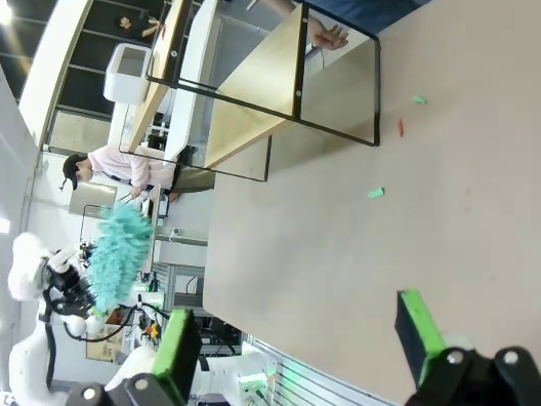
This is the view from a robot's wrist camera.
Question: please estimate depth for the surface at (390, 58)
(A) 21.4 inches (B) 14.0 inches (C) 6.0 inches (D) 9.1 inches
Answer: (A)

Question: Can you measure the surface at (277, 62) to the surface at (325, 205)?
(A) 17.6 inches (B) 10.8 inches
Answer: (B)

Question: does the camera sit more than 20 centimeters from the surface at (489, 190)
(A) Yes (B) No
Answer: (A)

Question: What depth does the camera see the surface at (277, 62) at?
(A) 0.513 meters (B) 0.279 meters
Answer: (A)

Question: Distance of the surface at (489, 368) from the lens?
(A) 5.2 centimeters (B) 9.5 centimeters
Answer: (B)

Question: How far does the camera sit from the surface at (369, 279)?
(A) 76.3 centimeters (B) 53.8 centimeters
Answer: (B)

